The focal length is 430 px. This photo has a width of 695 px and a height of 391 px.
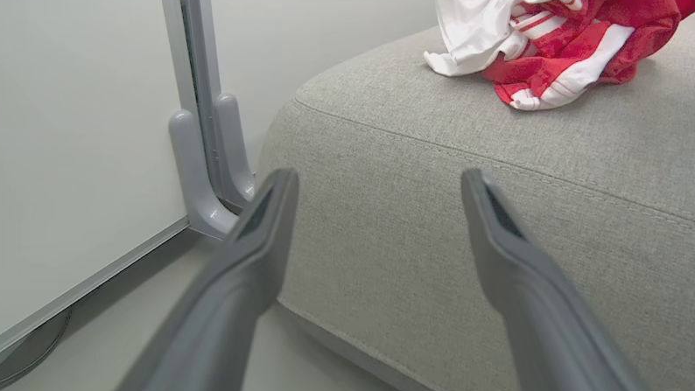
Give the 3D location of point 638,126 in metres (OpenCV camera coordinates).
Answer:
(0.209, -0.049, 0.282)

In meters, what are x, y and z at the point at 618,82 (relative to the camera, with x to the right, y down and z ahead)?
(0.226, -0.093, 0.327)

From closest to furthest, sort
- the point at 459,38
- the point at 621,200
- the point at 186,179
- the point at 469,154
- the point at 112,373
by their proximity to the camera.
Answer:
the point at 621,200 → the point at 469,154 → the point at 459,38 → the point at 112,373 → the point at 186,179

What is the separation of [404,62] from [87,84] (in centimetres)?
35.2

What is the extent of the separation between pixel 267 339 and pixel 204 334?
21.57 inches

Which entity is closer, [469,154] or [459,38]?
[469,154]

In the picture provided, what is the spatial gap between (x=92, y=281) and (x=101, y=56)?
0.281m

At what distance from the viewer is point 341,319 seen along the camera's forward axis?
0.428 meters

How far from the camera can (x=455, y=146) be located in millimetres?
309

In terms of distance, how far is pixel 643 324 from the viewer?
9.85 inches

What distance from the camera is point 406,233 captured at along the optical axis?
13.09 inches

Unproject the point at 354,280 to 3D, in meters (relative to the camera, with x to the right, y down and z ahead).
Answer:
(0.008, 0.074, 0.389)

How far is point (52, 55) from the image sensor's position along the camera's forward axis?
44.9cm

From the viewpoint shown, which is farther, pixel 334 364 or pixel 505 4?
pixel 334 364

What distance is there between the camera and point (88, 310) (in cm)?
63.9

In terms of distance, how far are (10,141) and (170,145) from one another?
7.40 inches

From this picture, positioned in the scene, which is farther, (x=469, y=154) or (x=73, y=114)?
(x=73, y=114)

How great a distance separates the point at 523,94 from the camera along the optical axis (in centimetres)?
31.5

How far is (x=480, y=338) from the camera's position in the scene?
330 mm

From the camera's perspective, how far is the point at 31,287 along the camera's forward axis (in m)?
0.517

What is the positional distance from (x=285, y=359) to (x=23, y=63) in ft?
1.417

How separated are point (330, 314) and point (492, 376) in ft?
0.532

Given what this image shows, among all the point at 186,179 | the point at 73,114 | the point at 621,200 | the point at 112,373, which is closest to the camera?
the point at 621,200
